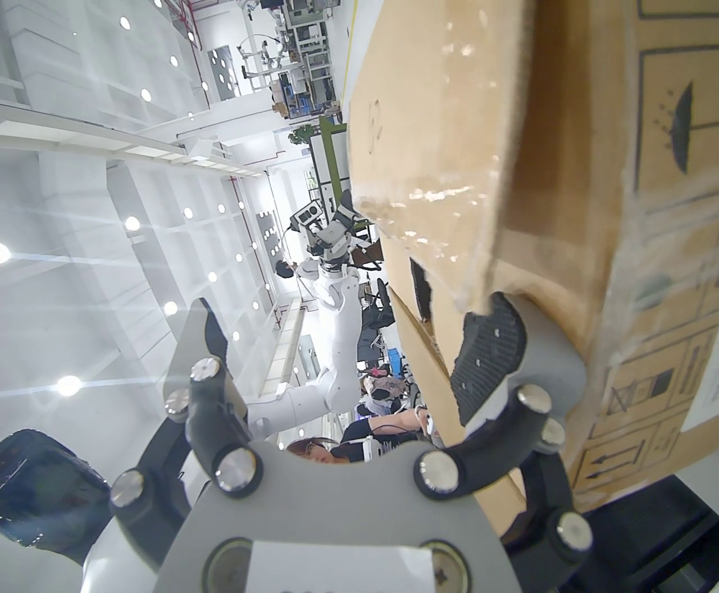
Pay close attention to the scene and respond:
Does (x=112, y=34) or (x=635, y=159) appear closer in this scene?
(x=635, y=159)

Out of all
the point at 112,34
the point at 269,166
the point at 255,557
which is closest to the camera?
the point at 255,557

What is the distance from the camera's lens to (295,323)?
7027 millimetres

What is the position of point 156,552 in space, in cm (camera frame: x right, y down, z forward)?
(-4.3, 5.9, 5.3)

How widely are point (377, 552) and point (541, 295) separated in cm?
8.3

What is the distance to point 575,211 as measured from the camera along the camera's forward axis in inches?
2.70

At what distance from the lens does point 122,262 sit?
13.680 feet

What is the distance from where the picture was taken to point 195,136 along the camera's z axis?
5.194 meters

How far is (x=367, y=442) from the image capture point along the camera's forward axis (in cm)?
106.1

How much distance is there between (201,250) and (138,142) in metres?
2.176

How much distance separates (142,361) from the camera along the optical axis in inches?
165.46

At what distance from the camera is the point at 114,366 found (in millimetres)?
3805

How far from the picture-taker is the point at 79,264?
11.736ft

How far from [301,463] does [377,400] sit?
4.204 metres

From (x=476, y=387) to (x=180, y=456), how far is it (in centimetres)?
9.1

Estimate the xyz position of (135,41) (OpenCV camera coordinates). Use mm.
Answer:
(-3784, -4270, 4220)

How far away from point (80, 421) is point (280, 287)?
4.683 meters

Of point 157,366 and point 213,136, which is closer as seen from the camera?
point 157,366

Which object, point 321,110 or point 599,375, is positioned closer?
point 599,375

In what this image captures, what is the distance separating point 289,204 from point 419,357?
6891 mm

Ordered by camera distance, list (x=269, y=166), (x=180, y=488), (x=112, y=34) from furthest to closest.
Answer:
(x=269, y=166)
(x=112, y=34)
(x=180, y=488)

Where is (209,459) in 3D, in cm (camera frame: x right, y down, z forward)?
(-3.3, 4.1, 6.1)

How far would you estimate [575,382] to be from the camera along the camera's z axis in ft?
0.226
